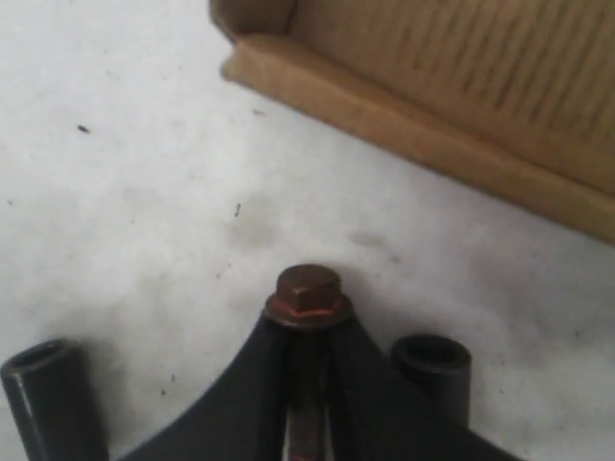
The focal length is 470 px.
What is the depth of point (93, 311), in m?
0.125
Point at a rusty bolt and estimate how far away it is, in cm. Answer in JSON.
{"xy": [308, 302], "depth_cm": 10.5}
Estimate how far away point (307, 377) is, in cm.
10.4
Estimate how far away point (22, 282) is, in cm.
12.5
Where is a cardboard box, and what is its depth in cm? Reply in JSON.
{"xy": [490, 91], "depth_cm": 10.7}
